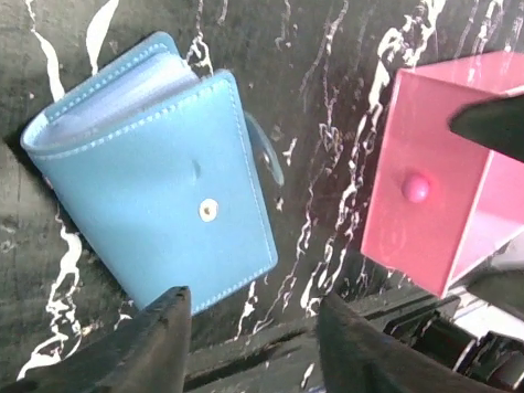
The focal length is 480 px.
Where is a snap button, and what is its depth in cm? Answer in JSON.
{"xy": [210, 205], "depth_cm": 19.9}
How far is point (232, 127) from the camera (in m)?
0.183
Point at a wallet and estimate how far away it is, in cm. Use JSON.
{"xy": [141, 145], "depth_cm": 16.7}
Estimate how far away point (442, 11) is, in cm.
32.6
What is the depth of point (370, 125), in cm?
32.3
